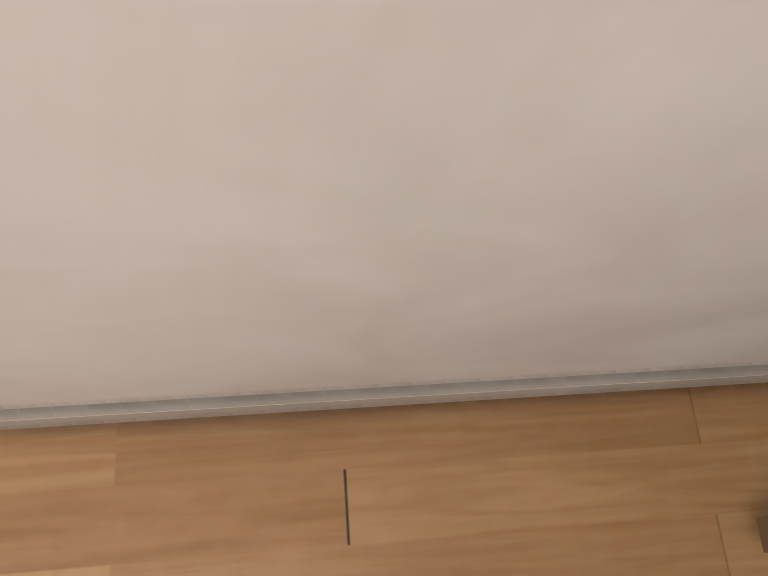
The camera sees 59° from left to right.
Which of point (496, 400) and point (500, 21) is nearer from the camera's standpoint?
point (500, 21)

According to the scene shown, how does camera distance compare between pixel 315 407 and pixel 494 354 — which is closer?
pixel 494 354

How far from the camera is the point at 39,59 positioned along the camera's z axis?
1.067 ft

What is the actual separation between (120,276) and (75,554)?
78.0 centimetres

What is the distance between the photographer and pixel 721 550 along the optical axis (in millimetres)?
1257

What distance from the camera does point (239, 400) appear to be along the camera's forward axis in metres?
1.178

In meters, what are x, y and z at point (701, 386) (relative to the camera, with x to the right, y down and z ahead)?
(0.634, 0.197, 1.356)

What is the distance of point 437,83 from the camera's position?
0.368 meters

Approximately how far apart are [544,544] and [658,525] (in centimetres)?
22.2

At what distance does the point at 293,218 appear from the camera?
1.691 feet

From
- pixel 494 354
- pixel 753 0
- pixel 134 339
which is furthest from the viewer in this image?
pixel 494 354

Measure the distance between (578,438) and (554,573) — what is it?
24.8 cm

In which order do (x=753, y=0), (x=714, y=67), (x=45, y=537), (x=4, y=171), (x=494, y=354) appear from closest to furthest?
(x=753, y=0) → (x=714, y=67) → (x=4, y=171) → (x=494, y=354) → (x=45, y=537)

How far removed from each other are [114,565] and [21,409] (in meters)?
0.308

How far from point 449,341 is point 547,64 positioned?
0.596m

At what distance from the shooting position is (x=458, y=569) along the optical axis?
1205 millimetres

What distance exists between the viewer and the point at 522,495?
1257 mm

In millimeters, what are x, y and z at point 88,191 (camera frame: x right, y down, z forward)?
(-196, -64, 452)

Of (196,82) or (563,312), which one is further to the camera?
(563,312)

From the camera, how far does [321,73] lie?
35.2 centimetres

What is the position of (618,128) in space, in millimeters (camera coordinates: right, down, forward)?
(147, -100, 427)

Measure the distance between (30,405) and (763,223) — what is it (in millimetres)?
1088

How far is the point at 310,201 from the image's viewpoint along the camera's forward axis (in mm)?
490
